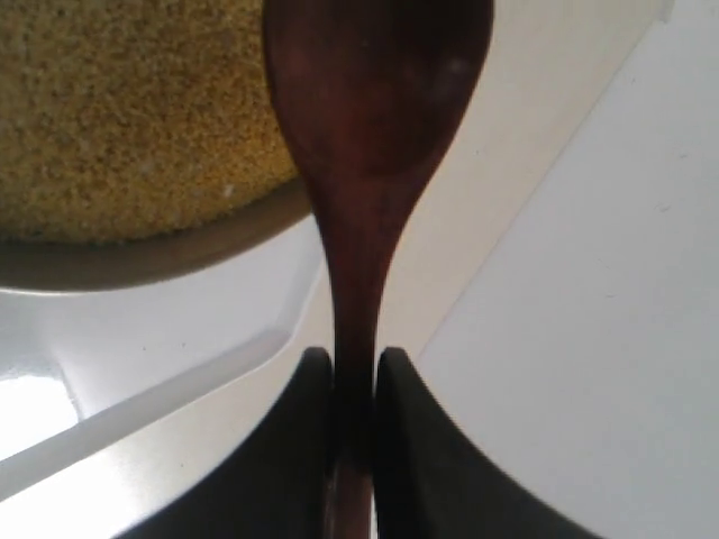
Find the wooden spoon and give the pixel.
<372, 124>
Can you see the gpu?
no
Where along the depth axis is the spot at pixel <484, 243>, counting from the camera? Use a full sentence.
The spot at pixel <484, 243> appears at a camera distance of 61.3 cm.
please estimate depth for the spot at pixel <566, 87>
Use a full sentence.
The distance from the camera to the spot at pixel <566, 87> is 45.7 cm.
